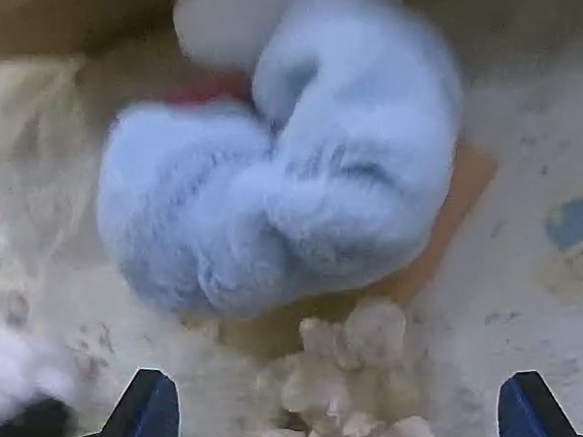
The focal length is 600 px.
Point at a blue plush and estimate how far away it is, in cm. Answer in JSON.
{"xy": [228, 208], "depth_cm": 10.7}
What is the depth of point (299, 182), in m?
0.104
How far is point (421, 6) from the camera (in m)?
0.163
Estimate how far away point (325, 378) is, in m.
0.134
